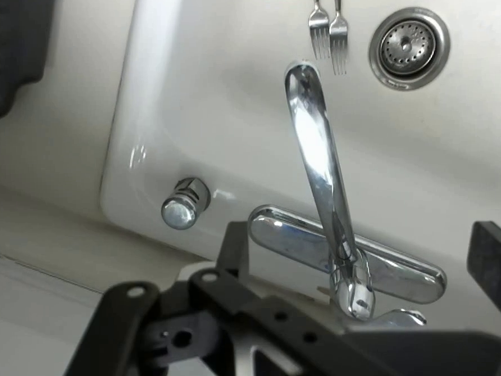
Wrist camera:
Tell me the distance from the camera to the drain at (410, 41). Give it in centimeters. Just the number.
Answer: 59.4
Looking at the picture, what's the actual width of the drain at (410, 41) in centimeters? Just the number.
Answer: 11.0
